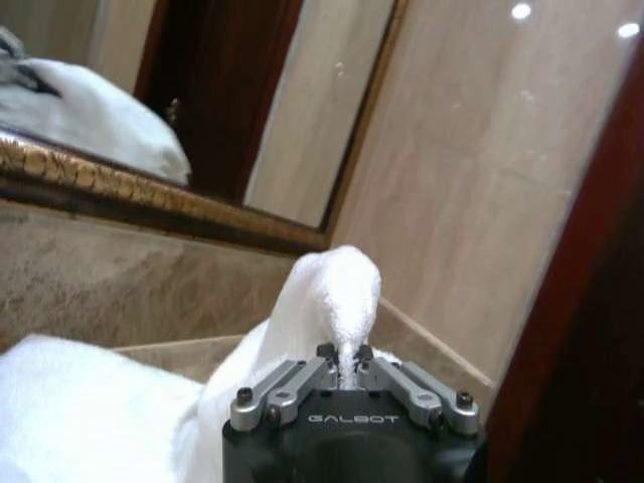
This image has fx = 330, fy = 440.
What's the depth of the marble counter @ x=111, y=293 in this frame in cm? A rough figure will do.
39 centimeters
What's the depth of the surface at x=262, y=197 in this frame in cm? A rough figure will do.
93 centimeters
What's the depth of the surface at x=622, y=382 in this frame in cm? A rough figure will do.
57 centimeters
